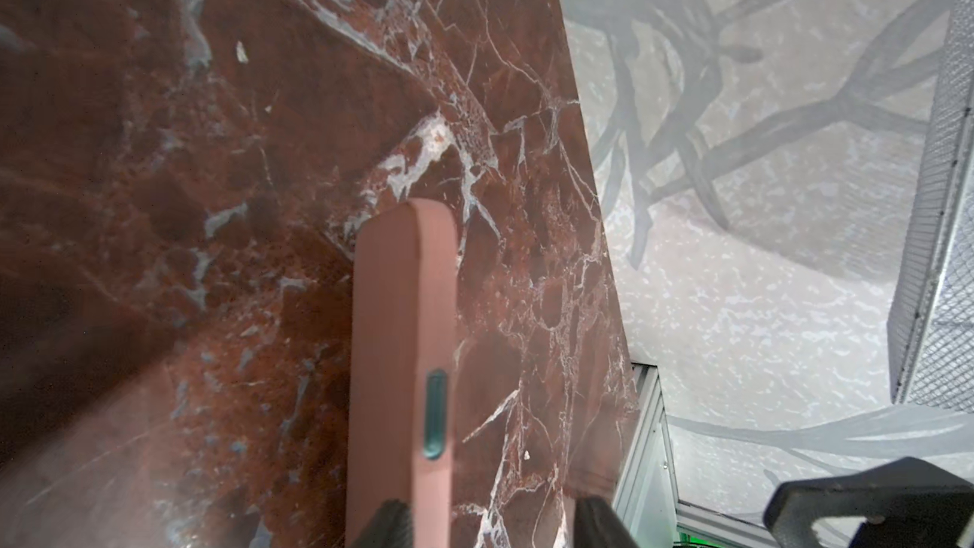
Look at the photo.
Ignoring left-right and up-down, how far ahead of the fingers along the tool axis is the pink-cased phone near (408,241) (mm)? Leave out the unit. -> 34
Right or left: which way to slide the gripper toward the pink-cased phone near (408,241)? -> left
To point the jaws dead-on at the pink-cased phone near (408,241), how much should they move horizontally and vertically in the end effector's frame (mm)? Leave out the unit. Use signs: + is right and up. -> -21, 52
